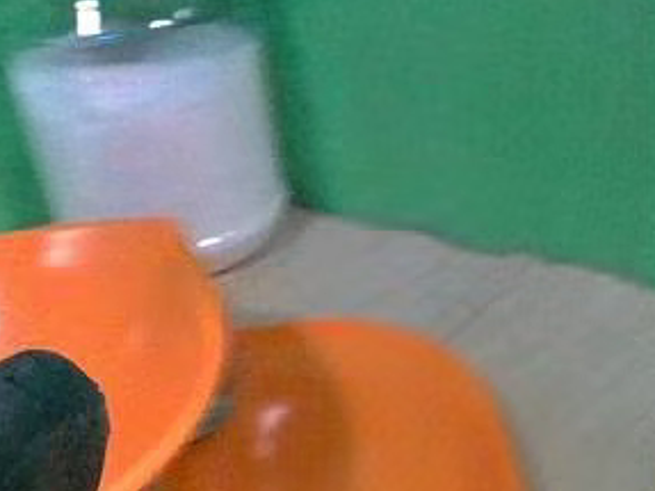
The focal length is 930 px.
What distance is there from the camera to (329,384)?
30.0 centimetres

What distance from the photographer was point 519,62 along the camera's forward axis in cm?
34.0

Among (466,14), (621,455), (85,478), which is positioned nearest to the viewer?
(85,478)

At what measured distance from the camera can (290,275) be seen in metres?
0.390

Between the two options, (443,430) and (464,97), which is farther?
(464,97)

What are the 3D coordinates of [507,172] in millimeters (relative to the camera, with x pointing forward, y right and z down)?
(362, 70, -28)

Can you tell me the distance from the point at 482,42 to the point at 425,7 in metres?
0.027

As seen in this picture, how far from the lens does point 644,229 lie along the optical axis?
334 millimetres

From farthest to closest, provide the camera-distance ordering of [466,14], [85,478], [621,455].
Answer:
[466,14] > [621,455] > [85,478]

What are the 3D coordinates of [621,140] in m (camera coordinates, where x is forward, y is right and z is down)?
(0.326, 0.103, -0.036)

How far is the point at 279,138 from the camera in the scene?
1.425ft

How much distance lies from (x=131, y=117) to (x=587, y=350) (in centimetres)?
19.3

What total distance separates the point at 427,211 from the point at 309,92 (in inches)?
2.94

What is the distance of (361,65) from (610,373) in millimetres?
163

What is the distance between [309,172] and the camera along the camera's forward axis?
43.3cm

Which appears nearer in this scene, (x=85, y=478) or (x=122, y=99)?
(x=85, y=478)

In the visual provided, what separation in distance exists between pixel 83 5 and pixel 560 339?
0.211 meters

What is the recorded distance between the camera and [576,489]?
0.844 ft

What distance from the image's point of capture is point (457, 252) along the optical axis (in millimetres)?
386

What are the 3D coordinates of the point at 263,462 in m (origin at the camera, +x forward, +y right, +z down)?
(0.275, -0.019, 0.066)

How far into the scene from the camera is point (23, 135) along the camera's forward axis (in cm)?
43.5

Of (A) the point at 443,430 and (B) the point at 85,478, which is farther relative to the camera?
(A) the point at 443,430

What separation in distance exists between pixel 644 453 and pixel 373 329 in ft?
0.326
